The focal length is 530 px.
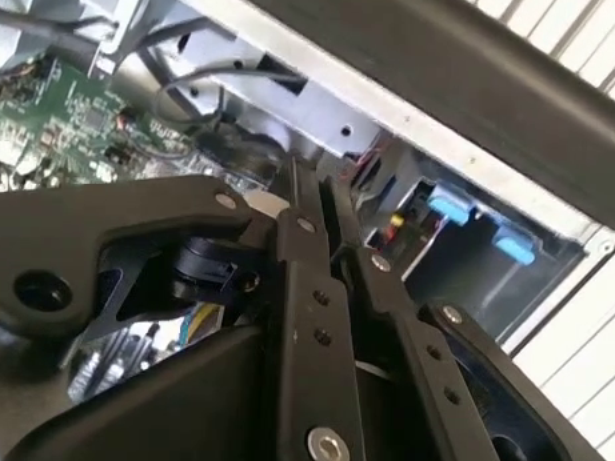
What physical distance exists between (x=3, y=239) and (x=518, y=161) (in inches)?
6.50

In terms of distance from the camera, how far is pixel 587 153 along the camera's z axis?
184 millimetres

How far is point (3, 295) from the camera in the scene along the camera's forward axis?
0.212 feet

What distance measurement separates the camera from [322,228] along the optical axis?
0.125 m

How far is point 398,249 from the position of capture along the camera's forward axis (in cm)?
22.4

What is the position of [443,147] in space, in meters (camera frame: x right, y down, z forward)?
(0.048, -0.030, 0.187)

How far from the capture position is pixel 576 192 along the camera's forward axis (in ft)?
0.620

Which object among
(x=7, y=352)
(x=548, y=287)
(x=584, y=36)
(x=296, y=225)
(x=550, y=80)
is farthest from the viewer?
(x=584, y=36)

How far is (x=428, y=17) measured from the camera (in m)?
0.171

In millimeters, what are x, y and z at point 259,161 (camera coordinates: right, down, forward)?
(-32, -46, 352)

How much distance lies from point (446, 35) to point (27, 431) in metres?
0.162

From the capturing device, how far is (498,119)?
18.1 centimetres

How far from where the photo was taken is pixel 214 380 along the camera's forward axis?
0.077 m

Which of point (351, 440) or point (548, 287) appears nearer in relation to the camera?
point (351, 440)

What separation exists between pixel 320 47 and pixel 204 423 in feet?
0.456

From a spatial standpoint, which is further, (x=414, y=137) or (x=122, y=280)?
(x=414, y=137)

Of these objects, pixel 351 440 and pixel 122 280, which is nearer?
pixel 351 440

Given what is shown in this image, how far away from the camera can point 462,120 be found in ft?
0.597

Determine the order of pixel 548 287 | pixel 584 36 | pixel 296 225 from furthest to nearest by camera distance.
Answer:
pixel 584 36 > pixel 548 287 > pixel 296 225

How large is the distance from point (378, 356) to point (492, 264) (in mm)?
182

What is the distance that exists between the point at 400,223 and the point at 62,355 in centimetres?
16.1

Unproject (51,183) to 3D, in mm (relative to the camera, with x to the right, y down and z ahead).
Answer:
(-178, -33, 360)

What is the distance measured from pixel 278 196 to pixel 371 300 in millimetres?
37
